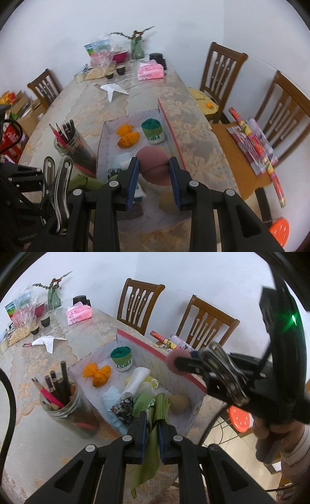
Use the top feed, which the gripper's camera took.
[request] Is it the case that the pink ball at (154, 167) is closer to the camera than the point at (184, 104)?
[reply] yep
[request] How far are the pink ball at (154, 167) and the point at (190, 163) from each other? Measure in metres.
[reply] approx 0.186 m
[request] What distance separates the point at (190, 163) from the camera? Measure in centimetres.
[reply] About 27.4 cm from the camera.
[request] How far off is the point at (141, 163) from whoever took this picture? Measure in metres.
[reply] I'd estimate 0.121 m.
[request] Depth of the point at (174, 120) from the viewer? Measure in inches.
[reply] Close to 15.1 in.
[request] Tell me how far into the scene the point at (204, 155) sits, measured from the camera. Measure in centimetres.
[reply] The point at (204, 155) sits about 28.6 cm away.
